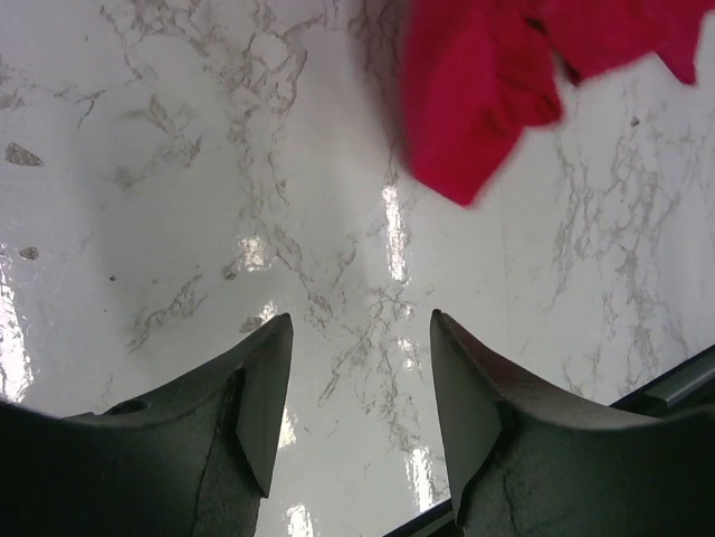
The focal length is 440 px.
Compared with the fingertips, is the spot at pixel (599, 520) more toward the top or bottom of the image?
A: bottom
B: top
A
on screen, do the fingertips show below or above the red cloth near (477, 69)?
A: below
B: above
A
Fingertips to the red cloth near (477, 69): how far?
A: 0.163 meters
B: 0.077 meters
A
